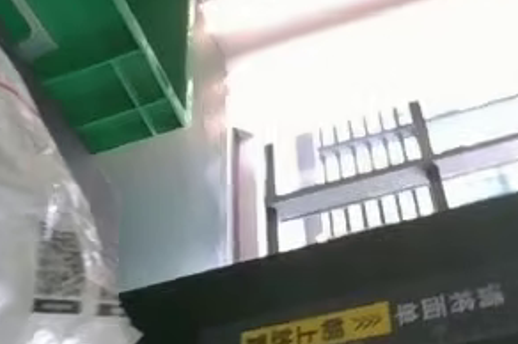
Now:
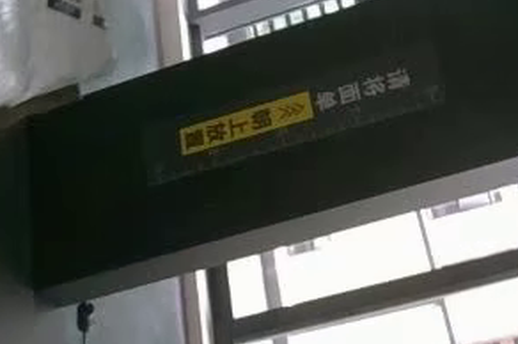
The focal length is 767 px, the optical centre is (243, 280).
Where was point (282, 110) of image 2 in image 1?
[357, 321]
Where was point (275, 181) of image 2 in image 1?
out of view
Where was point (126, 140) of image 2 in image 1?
[186, 340]
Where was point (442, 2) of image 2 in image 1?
out of view
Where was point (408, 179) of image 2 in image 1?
out of view
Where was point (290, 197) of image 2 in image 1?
out of view
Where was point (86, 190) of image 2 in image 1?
out of view
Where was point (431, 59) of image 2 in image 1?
out of view
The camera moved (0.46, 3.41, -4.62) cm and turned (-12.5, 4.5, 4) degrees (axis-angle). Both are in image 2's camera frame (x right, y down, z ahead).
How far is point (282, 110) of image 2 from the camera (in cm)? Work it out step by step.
In image 1: (357, 321)
Lens distortion: small
Corrected for the turn = (357, 321) rotated by (12.5, -4.5, -4) degrees = (294, 147)
Parallax in y = 147 - 110 = 37 px
Pixels from centre = 147 - 280 = -133 px
Depth = (focal length × move down - pixels from centre × move ahead) / parallax = (767 × 3.41 - (-133) × (-4.62)) / 37 = (2615.47 - 614.46) / 37 = 2001.01 / 37 = 54.1 cm
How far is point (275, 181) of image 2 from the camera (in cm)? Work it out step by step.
In image 1: out of view, so can't triangulate
Depth by eye ≈ 52.4 cm
